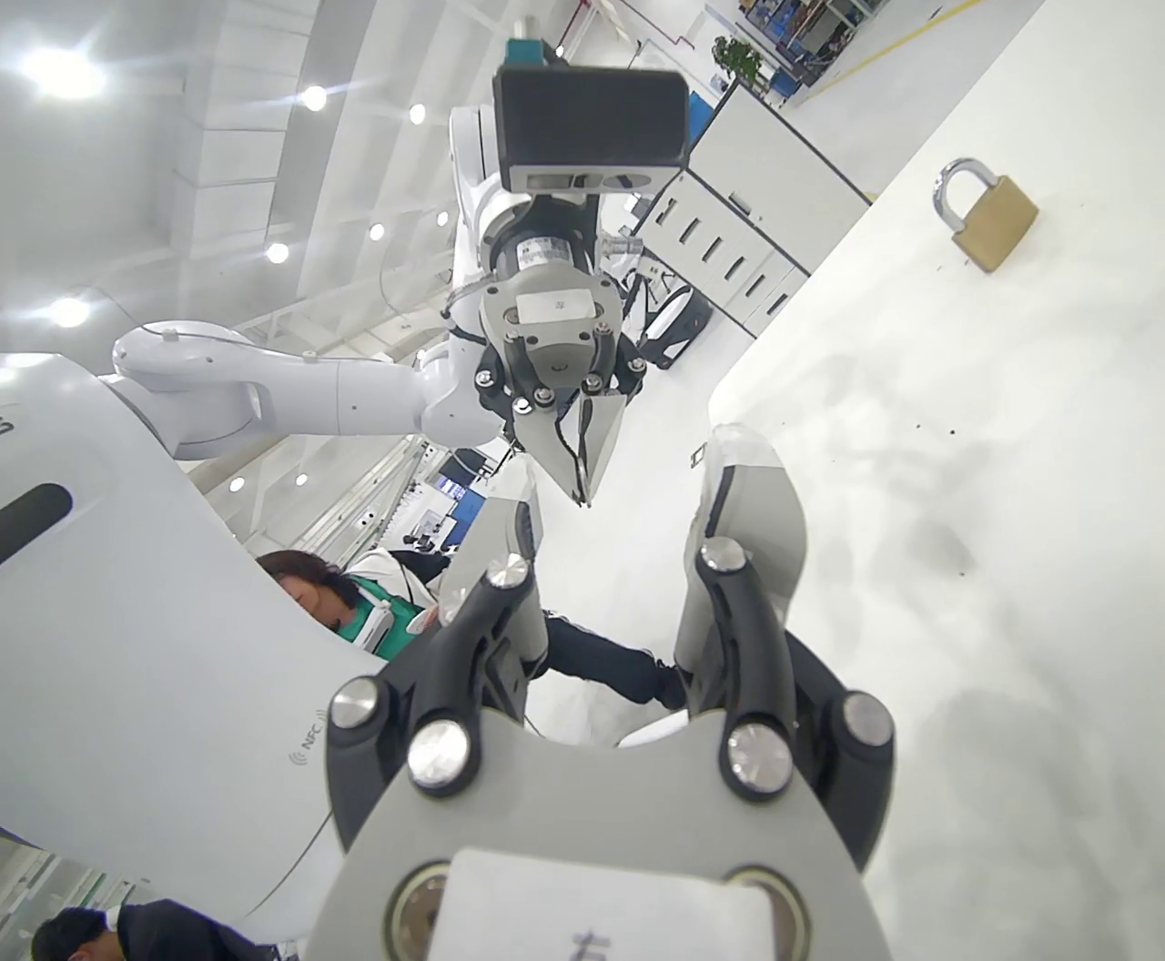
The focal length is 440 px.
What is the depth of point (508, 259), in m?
0.235
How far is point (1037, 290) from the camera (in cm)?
21.5
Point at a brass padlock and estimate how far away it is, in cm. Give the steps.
Location: (989, 217)
Opposite edges: (951, 237), (1009, 178)
Size in pixels = √((1009 − 951)² + (237 − 178)²) = 83 px
Physical size ≈ 4.4 cm
Distance = focal length × physical size / size in pixels = 440 × 4.4 / 83 = 23.3 cm
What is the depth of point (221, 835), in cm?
25.6
